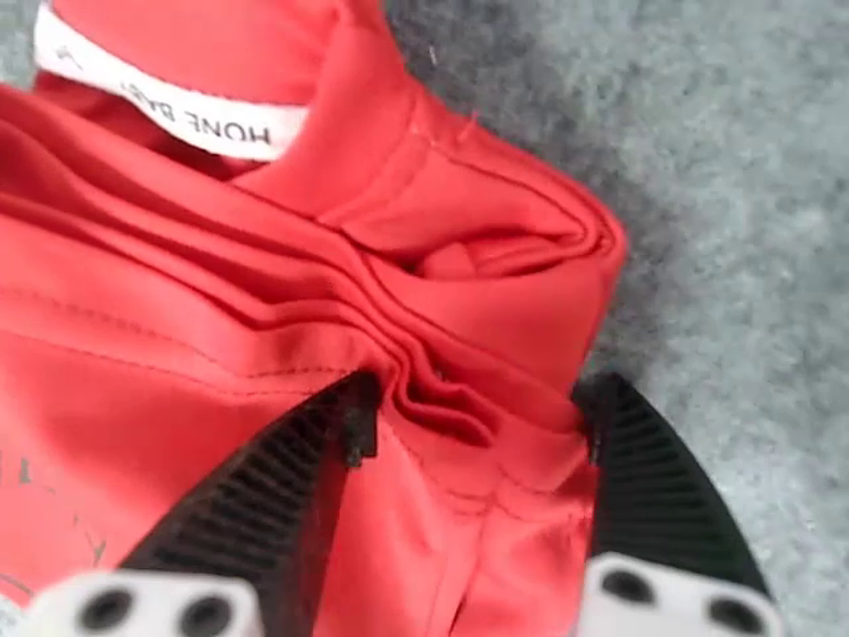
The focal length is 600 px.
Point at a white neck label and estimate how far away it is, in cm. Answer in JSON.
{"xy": [166, 93], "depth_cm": 9.7}
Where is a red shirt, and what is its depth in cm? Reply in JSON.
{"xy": [240, 305], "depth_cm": 12.1}
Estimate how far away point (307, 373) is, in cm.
12.6
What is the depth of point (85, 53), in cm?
10.0
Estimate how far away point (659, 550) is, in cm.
8.0
